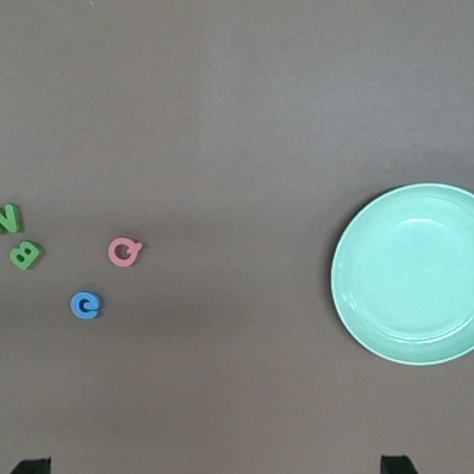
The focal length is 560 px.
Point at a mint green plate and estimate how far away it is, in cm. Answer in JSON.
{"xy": [427, 258], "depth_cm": 61.1}
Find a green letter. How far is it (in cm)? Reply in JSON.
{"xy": [5, 219], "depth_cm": 61.2}
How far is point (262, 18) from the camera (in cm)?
57.2
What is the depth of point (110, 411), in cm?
65.8
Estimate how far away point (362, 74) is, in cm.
58.0
